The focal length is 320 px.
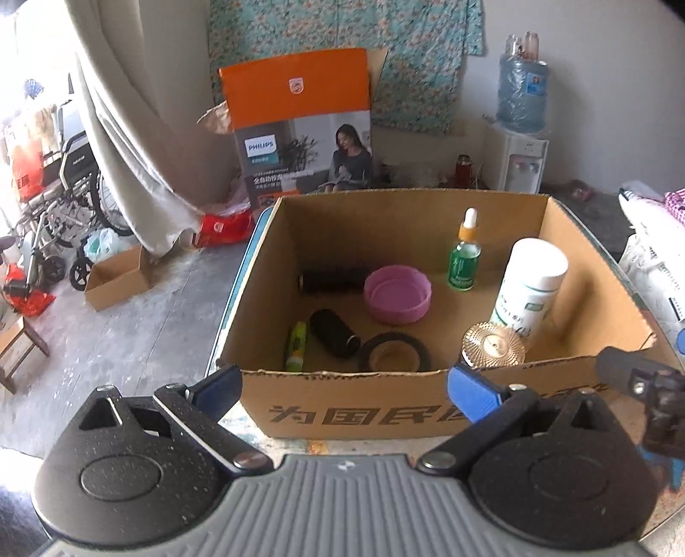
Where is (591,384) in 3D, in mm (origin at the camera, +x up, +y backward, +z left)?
(-69, -182, -187)

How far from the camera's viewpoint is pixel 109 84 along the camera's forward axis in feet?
2.34

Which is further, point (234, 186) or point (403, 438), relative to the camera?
point (234, 186)

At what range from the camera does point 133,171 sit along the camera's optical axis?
101.6 centimetres

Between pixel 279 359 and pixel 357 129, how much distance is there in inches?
35.20

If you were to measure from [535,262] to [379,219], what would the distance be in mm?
180

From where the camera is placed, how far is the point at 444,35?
1162mm

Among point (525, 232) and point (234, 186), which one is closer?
point (525, 232)

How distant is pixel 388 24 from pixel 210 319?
5.162ft

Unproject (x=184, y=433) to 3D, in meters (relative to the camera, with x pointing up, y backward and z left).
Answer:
(-0.036, -0.068, 0.041)

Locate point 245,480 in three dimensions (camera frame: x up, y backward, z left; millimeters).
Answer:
(-37, -53, 19)

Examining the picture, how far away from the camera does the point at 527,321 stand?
25.3 centimetres

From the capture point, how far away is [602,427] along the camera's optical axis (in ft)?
0.21

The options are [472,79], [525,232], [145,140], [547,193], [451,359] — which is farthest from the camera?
[547,193]

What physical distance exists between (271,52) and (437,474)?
1.79 meters

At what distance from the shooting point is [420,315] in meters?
0.34

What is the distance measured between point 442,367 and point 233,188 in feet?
4.70

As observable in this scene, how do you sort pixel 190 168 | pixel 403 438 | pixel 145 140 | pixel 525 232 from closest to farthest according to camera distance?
pixel 403 438
pixel 525 232
pixel 145 140
pixel 190 168

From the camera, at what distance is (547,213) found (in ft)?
1.05

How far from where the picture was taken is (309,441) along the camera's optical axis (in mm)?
250

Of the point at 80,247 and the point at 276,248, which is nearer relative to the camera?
the point at 276,248

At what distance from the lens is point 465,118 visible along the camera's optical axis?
1.47 meters

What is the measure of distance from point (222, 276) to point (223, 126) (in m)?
0.58
